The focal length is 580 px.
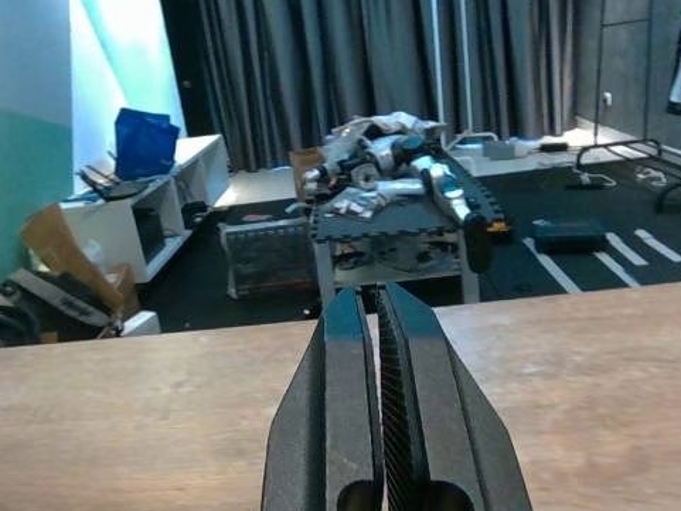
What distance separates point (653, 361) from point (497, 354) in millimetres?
106

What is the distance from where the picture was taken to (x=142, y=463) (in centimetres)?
39.0

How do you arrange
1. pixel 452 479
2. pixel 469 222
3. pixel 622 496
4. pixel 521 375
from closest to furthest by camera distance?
pixel 452 479 → pixel 622 496 → pixel 521 375 → pixel 469 222

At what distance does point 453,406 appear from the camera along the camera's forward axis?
0.077 meters

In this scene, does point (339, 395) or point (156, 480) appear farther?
point (156, 480)

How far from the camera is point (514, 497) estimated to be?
7.2cm

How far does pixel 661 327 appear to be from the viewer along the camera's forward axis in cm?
46.6

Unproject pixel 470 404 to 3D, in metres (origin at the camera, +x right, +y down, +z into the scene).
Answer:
(0.017, 0.020, 0.079)

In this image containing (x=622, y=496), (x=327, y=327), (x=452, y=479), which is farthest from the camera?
(x=622, y=496)

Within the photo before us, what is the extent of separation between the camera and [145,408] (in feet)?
1.460

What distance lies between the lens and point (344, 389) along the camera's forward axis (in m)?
0.078

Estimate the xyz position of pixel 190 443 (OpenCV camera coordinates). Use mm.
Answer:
(-106, 132, 405)

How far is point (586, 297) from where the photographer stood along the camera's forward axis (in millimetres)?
521

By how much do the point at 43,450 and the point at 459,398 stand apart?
42.5cm

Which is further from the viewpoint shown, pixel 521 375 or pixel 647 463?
pixel 521 375

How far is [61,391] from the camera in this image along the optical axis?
480 millimetres

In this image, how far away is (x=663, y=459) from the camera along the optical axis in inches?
13.56

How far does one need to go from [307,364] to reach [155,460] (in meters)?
0.352

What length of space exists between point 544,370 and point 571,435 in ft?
0.225

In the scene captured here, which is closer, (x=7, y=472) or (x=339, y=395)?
(x=339, y=395)

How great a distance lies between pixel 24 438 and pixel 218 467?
0.547 feet

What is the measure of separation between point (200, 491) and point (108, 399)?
145 mm

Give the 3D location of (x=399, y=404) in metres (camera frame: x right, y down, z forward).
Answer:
(0.008, 0.020, 0.080)
